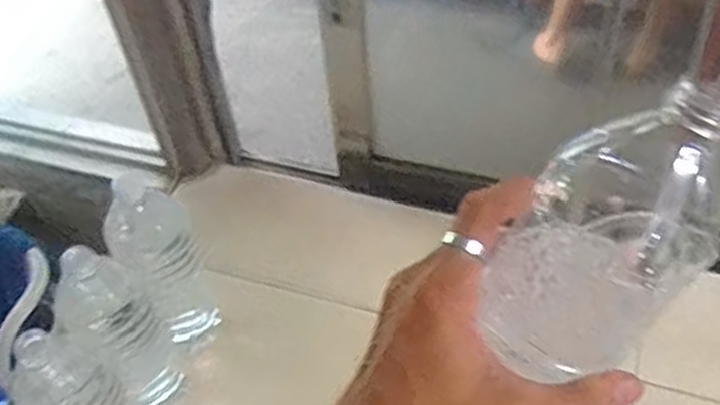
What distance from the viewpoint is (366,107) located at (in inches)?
36.41

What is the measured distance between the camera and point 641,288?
35.2 centimetres

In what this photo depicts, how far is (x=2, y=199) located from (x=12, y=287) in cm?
24.9

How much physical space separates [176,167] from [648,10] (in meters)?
1.657

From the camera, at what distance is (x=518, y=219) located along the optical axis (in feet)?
1.151

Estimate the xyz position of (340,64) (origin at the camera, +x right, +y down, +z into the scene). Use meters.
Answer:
(-0.022, -0.156, 0.870)

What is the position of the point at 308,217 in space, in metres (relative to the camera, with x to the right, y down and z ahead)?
(-0.066, 0.019, 0.975)

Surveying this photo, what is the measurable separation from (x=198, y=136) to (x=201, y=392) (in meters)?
0.337

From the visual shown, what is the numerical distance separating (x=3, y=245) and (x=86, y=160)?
24.7 cm

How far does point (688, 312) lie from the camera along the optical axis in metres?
0.842

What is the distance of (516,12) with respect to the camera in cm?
260.2

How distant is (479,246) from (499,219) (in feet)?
0.052

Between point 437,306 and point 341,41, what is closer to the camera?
point 437,306

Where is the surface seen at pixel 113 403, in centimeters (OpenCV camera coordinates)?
(-24.8, 20.2, 76.8)

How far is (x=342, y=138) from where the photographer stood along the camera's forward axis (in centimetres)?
95.7

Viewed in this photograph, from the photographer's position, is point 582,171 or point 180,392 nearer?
point 582,171

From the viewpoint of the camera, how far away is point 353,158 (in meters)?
0.995

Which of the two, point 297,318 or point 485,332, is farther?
point 297,318

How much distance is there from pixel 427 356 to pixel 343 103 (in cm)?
60.3

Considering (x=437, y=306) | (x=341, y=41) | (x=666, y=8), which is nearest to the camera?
(x=437, y=306)

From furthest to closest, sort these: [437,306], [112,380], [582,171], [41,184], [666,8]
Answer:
[666,8] → [41,184] → [112,380] → [437,306] → [582,171]

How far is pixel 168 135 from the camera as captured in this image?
0.976 m

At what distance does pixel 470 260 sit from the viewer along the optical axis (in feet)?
1.140
